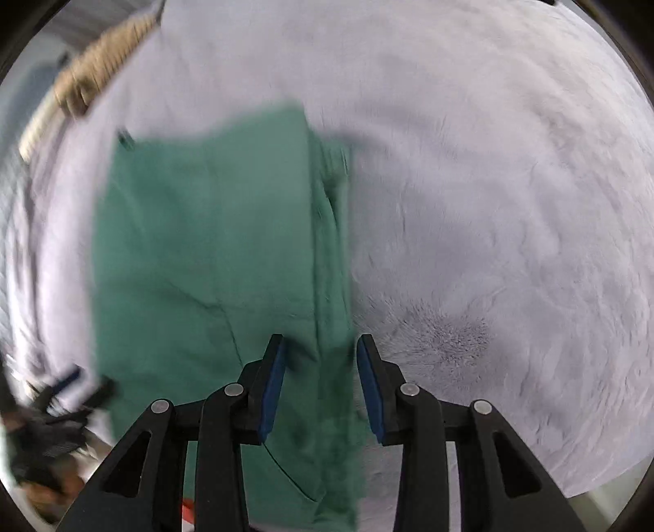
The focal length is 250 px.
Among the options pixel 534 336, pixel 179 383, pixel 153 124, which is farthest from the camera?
pixel 153 124

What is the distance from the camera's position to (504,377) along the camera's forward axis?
0.320 feet

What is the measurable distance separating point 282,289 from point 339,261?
3.0 cm

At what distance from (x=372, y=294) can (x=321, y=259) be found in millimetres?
30

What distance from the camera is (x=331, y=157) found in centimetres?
12.9

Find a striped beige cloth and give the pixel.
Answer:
(102,69)

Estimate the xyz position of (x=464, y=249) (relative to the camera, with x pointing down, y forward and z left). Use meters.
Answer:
(-0.015, 0.112, -0.072)

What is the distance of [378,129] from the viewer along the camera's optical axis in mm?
130

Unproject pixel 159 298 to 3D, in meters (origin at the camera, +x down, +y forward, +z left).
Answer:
(0.012, 0.129, 0.098)

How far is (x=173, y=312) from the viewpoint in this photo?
0.127m

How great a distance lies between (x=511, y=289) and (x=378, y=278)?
72mm

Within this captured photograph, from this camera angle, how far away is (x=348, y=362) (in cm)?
11.5

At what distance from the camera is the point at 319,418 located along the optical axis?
4.40 inches

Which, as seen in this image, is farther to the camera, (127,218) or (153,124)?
(153,124)

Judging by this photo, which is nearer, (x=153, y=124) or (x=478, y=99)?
(x=478, y=99)

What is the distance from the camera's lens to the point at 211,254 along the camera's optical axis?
0.128 m

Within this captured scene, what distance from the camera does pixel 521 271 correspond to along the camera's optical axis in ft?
0.333

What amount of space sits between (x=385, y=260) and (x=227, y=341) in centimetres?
9.0
